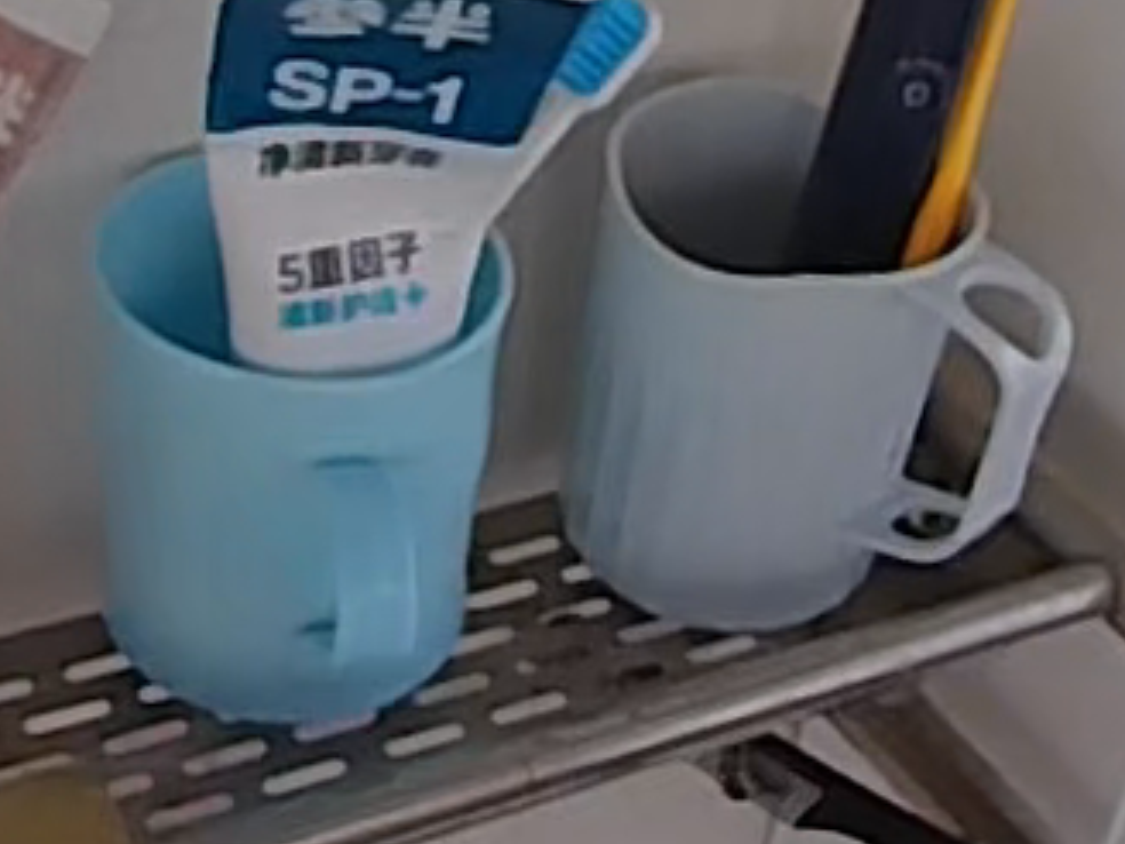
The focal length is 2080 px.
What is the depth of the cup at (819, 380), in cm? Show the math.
Edge pixels: (760, 78), (760, 634)
Real size ≈ 13.0 cm
Apparent size = 634 - 78 = 556 px
Distance = focal length × real size / apparent size = 2080 × 13.0 / 556 = 48.6 cm
